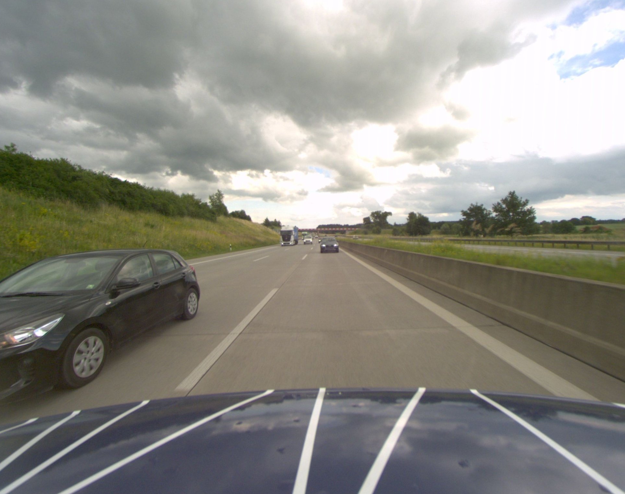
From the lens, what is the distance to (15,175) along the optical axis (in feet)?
89.6

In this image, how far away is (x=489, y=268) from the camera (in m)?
5.81

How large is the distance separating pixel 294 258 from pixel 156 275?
18.2 metres

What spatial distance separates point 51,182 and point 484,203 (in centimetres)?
7082

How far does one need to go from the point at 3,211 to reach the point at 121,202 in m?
18.2

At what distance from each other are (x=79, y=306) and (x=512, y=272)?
651 centimetres

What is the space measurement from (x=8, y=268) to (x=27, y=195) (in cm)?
1585

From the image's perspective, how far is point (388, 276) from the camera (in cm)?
1172

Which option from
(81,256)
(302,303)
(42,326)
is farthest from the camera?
(81,256)

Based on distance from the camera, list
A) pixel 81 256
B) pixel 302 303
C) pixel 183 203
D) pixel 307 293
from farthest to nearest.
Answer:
pixel 183 203 → pixel 81 256 → pixel 307 293 → pixel 302 303

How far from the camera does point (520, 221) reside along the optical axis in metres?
49.8

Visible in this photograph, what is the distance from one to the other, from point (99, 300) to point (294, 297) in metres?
5.06

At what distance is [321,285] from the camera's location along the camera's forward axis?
1012 centimetres

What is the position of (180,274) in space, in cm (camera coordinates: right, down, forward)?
(-252, 53, 576)

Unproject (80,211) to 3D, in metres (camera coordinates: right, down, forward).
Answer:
(-22.37, -3.46, 29.36)

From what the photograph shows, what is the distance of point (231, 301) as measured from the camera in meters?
8.12

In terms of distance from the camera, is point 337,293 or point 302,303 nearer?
point 302,303

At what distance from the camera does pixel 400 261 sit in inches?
457

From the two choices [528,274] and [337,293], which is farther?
[337,293]

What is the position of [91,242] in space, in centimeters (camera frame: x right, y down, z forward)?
(-1725, -35, 2376)

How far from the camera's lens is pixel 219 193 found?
263ft

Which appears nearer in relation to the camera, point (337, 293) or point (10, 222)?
point (337, 293)

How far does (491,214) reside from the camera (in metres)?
62.2
